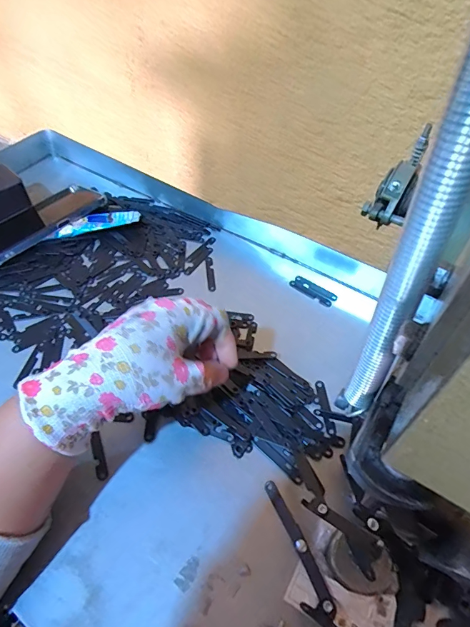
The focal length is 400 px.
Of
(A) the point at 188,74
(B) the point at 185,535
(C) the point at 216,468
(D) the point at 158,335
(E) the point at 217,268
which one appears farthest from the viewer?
(A) the point at 188,74

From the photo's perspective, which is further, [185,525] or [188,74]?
[188,74]

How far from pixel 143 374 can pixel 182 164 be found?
138.3 cm

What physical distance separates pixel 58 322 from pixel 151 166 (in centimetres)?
132.3

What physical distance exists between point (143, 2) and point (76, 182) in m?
0.936

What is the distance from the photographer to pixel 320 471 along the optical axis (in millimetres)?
327

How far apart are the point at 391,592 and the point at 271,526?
0.087 m

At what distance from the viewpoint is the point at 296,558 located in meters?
0.288

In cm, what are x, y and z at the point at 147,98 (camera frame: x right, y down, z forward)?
(-30.7, -75.2, 139.5)

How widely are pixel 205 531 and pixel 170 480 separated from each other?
4.7cm

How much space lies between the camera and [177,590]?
27.4 cm

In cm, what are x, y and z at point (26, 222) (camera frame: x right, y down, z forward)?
(-27.7, -12.1, 52.8)

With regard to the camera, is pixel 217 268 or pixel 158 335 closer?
pixel 158 335

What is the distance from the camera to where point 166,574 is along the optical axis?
0.916 ft

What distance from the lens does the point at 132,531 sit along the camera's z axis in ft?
0.967

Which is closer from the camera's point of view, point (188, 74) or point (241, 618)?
point (241, 618)

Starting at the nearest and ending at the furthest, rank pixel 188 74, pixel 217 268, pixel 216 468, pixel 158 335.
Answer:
pixel 158 335 < pixel 216 468 < pixel 217 268 < pixel 188 74

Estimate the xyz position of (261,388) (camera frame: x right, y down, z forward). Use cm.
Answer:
(2.3, 6.7, 36.2)

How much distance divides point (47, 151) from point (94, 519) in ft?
1.717

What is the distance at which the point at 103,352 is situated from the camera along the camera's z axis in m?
0.256

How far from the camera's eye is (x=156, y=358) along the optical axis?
0.261 meters

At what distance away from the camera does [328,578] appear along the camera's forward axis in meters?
0.279

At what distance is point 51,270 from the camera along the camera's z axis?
459mm
